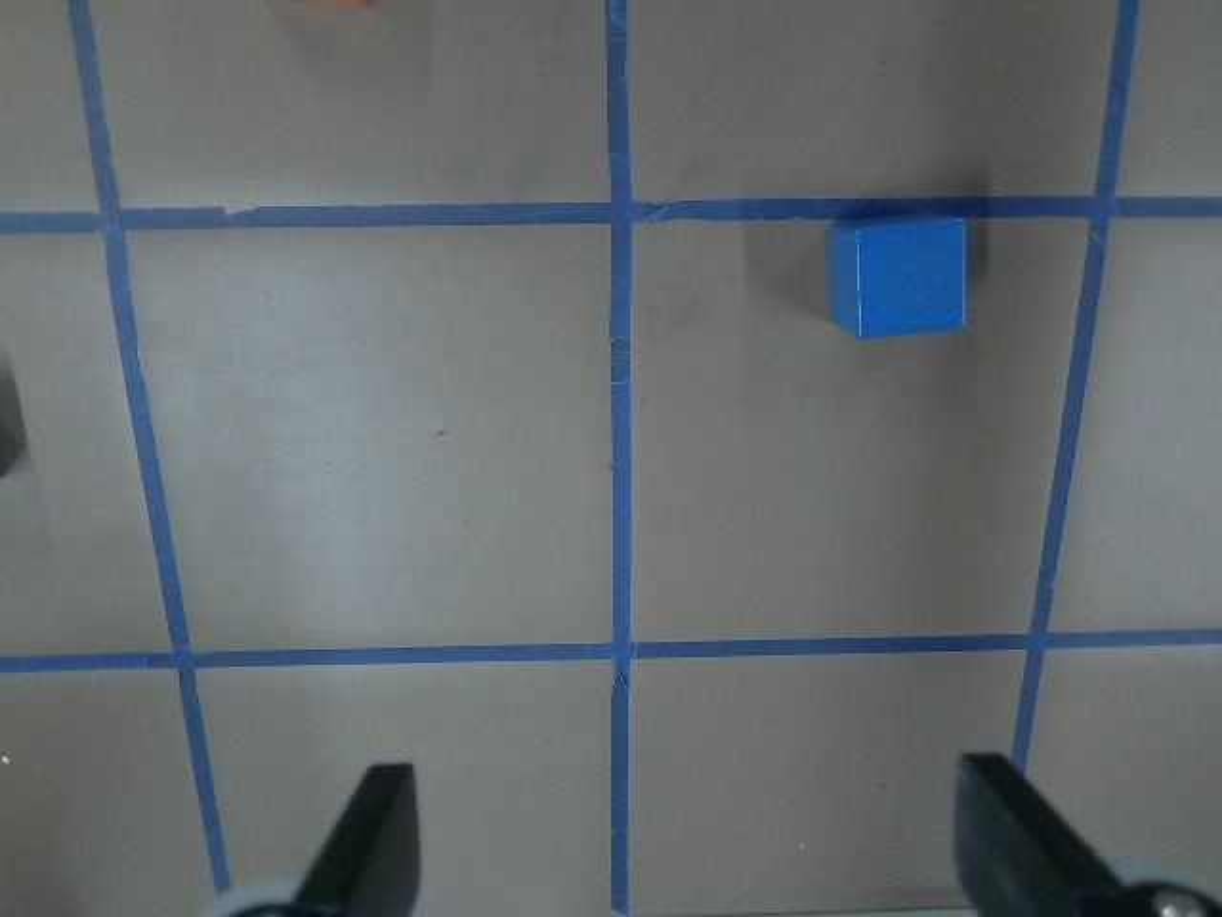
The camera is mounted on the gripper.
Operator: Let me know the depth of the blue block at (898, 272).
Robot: Roughly 15.4 in.
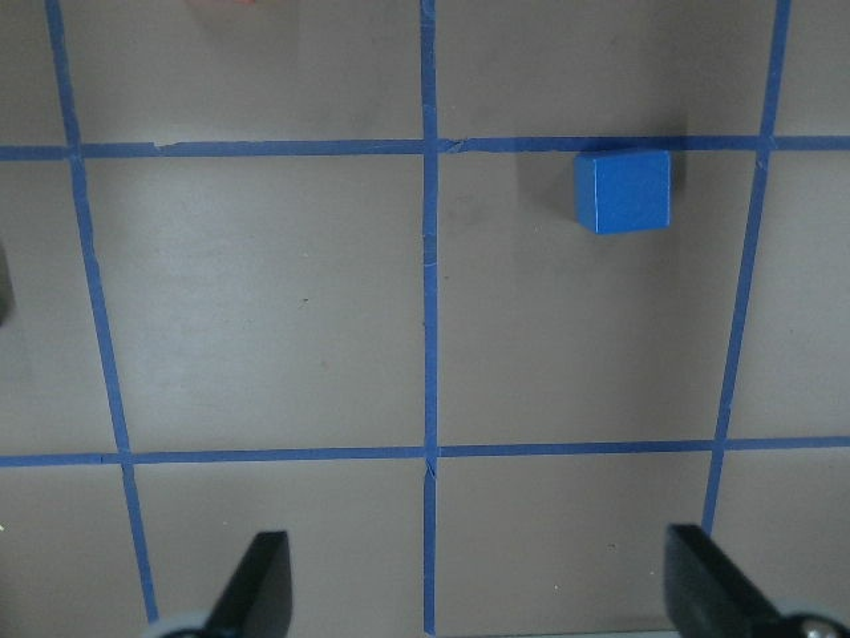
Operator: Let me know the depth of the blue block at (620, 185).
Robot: Roughly 15.4 in.
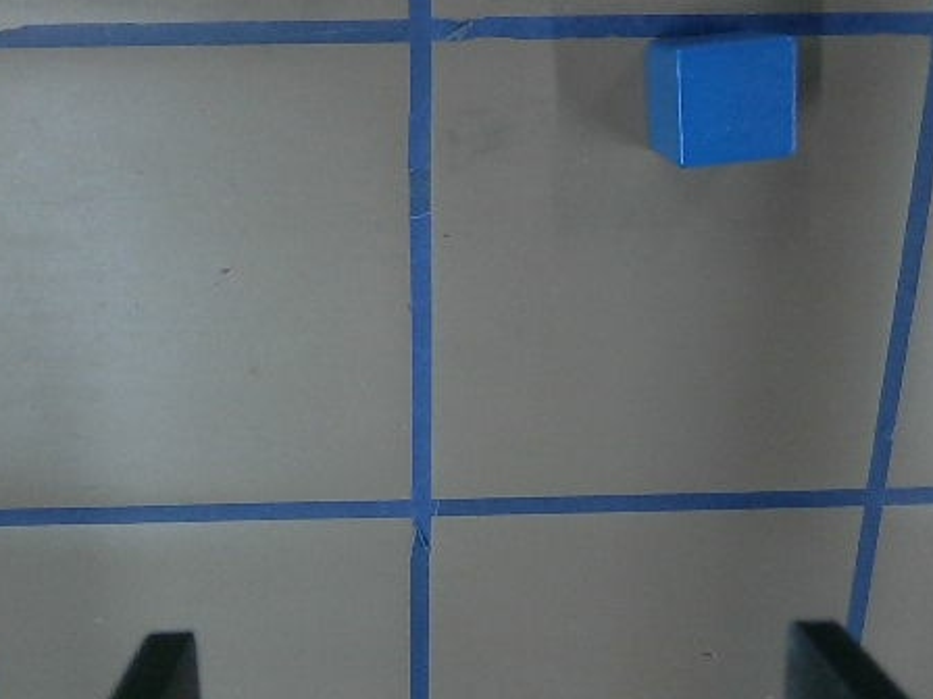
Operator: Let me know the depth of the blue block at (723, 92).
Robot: Roughly 15.4 in.
